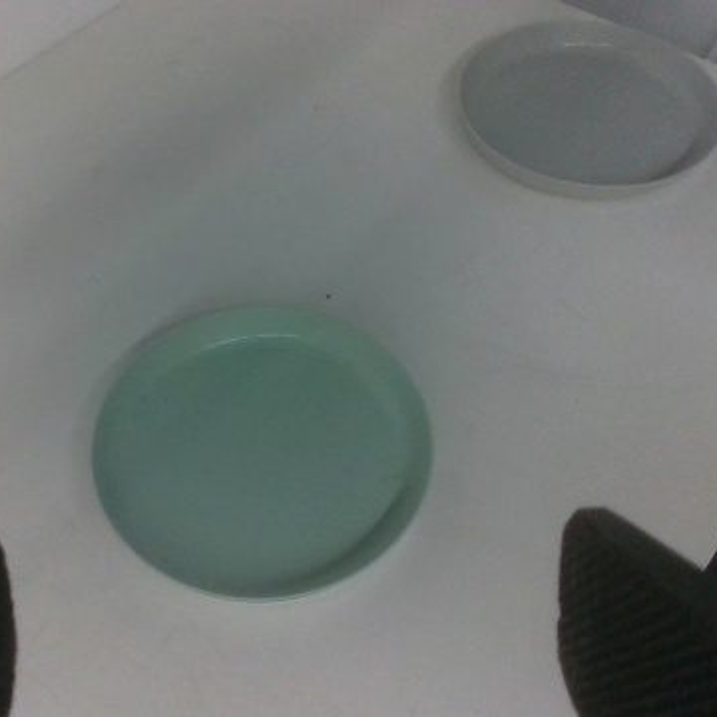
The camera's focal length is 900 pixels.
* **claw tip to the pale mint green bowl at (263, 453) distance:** 0.396 m
